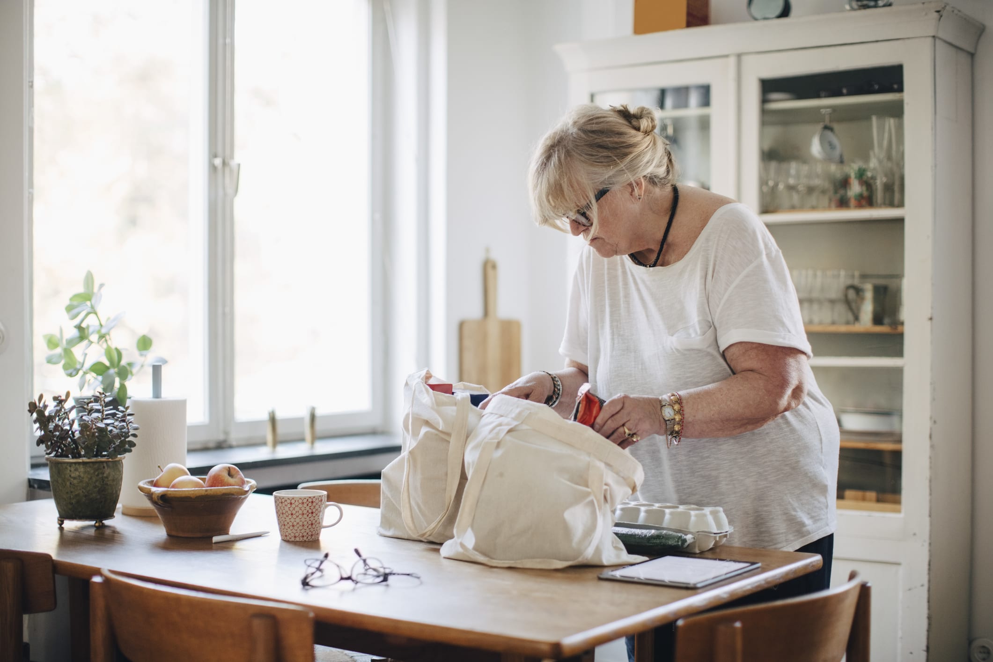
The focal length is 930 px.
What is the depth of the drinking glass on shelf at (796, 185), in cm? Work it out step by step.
Endpoints: (799, 161), (795, 209)
Physical span: about 15.0 cm
Span in pixels = sqrt((799 - 795)^2 + (209 - 161)^2) = 48 px
Depth = focal length * physical span / span in pixels = 930 * 15.0 / 48 = 290.6 cm
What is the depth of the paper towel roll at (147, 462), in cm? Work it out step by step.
Endpoints: (161, 397), (149, 515)
Physical span: about 22.8 cm
Span in pixels = sqrt((161 - 149)^2 + (515 - 397)^2) = 119 px
Depth = focal length * physical span / span in pixels = 930 * 22.8 / 119 = 178.2 cm
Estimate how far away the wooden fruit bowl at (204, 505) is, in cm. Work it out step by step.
Endpoints: (137, 486), (256, 486)
Physical span: about 19.1 cm
Span in pixels = 256 - 137 = 119 px
Depth = focal length * physical span / span in pixels = 930 * 19.1 / 119 = 149.3 cm
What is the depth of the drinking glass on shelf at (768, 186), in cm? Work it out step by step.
Endpoints: (769, 160), (768, 212)
Physical span: about 16.0 cm
Span in pixels = sqrt((769 - 768)^2 + (212 - 160)^2) = 52 px
Depth = focal length * physical span / span in pixels = 930 * 16.0 / 52 = 286.2 cm
